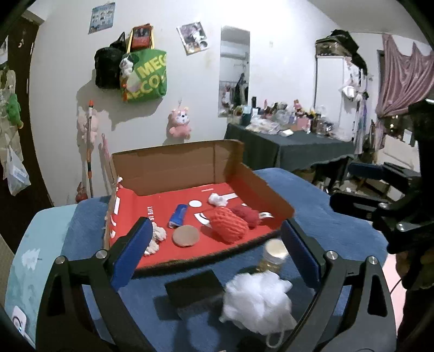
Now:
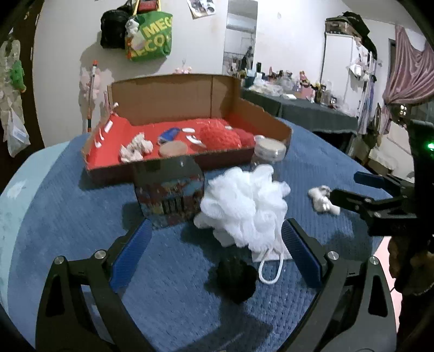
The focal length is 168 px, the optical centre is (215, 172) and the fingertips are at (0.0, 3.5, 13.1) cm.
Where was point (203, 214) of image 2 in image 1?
[226, 317]
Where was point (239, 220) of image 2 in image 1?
[253, 320]
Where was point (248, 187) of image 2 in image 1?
[260, 297]
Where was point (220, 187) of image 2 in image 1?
[239, 298]
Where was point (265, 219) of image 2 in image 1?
[271, 315]
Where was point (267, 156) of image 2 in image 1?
[273, 261]
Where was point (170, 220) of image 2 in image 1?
[197, 312]
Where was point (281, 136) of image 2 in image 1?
[285, 215]
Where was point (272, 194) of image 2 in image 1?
[277, 298]
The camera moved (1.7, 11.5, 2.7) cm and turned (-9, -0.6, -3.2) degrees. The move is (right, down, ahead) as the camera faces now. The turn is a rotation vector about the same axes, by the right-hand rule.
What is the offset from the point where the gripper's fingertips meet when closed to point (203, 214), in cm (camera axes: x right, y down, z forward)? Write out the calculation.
Same point in image 1: (226, 317)
Lens distortion: too large to triangulate
Depth by eye ≈ 14.9 cm
Right of the camera = (x − centre x) × depth ÷ focal length = (203 − 215) × 14.9 ÷ 168 = -1.1 cm
Down from the camera = (y − centre y) × depth ÷ focal length = (214 − 172) × 14.9 ÷ 168 = 3.7 cm
Offset = (right, down, depth) − fingertips = (-1.1, 3.7, 14.9) − (0.0, 3.5, 13.1) = (-1.1, 0.2, 1.8) cm
If I closed now, would that point be between the fingertips? no
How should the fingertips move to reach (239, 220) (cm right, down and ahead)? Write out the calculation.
Same point in image 1: (253, 320)
Lens distortion: too large to triangulate
Depth by eye ≈ 13.5 cm
Right of the camera = (x − centre x) × depth ÷ focal length = (239 − 215) × 13.5 ÷ 168 = 1.9 cm
Down from the camera = (y − centre y) × depth ÷ focal length = (220 − 172) × 13.5 ÷ 168 = 3.9 cm
Offset = (right, down, depth) − fingertips = (1.9, 3.9, 13.5) − (0.0, 3.5, 13.1) = (1.9, 0.4, 0.4) cm
If I closed now, would that point be between the fingertips? maybe
